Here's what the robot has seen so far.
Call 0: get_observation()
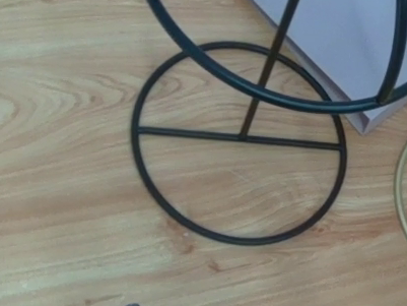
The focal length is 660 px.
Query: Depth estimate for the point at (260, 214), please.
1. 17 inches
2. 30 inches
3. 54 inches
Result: 1
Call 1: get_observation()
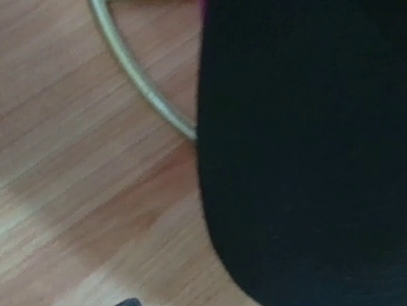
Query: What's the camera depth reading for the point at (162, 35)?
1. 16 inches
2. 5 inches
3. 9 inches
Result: 3
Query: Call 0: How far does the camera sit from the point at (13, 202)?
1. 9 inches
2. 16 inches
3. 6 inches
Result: 2
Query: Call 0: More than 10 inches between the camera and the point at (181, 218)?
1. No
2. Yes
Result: 2
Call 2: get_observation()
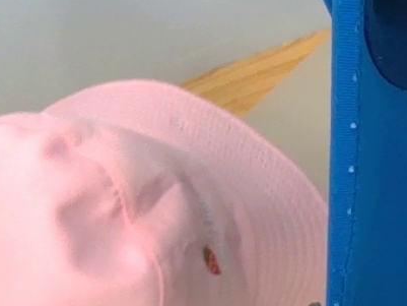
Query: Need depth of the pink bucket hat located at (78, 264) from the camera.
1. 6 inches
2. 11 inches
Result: 2
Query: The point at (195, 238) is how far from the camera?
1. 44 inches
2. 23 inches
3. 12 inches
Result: 3
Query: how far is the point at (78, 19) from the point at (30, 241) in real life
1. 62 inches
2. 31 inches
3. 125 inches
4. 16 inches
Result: 4
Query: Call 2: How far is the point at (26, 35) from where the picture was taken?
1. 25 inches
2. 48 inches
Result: 1
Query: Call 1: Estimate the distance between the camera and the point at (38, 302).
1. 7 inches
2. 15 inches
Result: 1
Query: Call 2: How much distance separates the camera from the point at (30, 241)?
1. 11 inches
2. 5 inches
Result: 1
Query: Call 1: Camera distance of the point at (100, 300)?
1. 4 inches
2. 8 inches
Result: 2
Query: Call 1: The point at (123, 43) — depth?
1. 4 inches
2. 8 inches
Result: 2
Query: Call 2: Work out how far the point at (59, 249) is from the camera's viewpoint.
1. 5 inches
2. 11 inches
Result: 2
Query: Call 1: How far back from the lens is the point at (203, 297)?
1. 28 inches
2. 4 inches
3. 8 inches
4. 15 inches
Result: 3
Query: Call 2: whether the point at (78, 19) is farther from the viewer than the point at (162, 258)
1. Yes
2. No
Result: 1
